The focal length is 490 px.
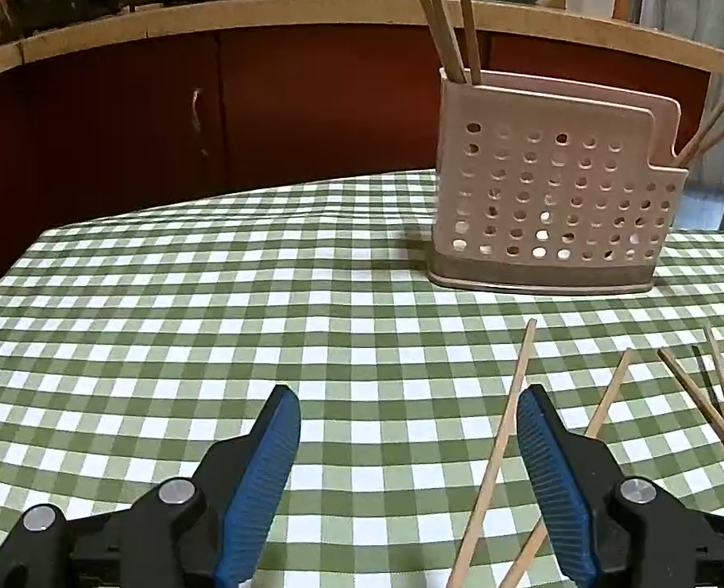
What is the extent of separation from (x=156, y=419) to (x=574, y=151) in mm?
296

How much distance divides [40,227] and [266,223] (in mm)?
560

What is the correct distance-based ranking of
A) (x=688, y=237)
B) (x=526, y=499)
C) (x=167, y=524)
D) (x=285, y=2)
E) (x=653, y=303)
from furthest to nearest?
(x=285, y=2)
(x=688, y=237)
(x=653, y=303)
(x=526, y=499)
(x=167, y=524)

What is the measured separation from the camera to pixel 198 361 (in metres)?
0.286

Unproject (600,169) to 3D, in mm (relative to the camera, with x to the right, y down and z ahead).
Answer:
(153, -80, 284)

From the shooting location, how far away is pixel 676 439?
227mm

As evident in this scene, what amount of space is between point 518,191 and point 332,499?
0.217m

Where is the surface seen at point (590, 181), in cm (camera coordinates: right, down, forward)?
(14.9, -7.3, 29.0)

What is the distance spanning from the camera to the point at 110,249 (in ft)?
1.300

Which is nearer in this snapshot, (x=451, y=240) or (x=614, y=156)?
(x=614, y=156)

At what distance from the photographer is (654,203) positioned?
0.299 m

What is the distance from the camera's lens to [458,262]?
34.1cm

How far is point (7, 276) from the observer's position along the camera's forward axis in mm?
362

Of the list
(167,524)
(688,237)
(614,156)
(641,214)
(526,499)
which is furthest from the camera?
(688,237)

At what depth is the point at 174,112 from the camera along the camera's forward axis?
2.112 feet

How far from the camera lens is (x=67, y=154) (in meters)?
0.679

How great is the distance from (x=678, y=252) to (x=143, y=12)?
2.369 feet

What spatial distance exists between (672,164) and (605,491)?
30.5 cm

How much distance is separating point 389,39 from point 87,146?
19.56 inches

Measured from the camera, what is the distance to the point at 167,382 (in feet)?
0.889

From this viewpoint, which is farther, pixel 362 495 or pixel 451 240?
pixel 451 240

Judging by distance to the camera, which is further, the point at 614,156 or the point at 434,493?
the point at 614,156

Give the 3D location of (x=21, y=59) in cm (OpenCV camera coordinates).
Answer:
(-54.9, -35.5, 57.0)
